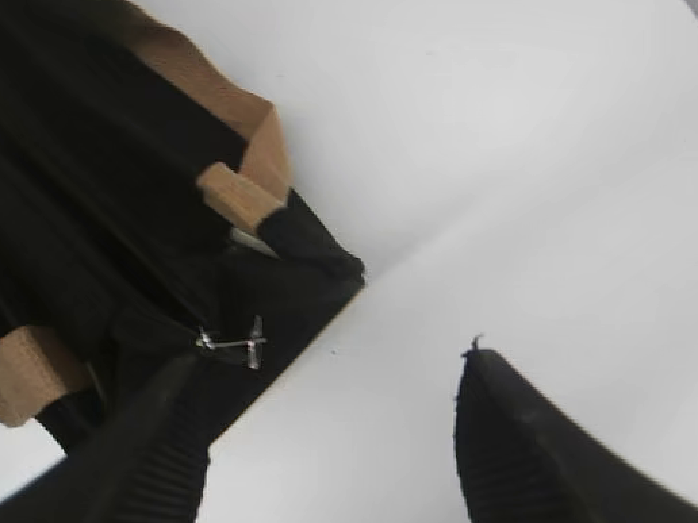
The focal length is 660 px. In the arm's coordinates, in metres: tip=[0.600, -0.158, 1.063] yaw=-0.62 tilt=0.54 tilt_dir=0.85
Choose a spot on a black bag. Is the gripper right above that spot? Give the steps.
Black bag: pixel (56, 187)
Spot straight below the gripper: (299, 361)
Error right in the image ~ -0.124 m
Error up in the image ~ 0.091 m
Image right, in the arm's axes = (cos(yaw), sin(yaw)) = (cos(-0.62), sin(-0.62)) = (0.814, -0.581)
Image up, in the arm's axes = (-sin(yaw), cos(yaw)) = (0.581, 0.814)
Move = error right * image right + error up * image up = -0.124 * (0.814, -0.581) + 0.091 * (0.581, 0.814) = (-0.048, 0.146) m
New position = tip + move = (0.600, -0.158) + (-0.048, 0.146) = (0.552, -0.012) m
Length of the move = sqrt((-0.048)**2 + 0.146**2) = 0.154 m
Lined up (within 0.02 m)? 0.154 >= 0.02, so no
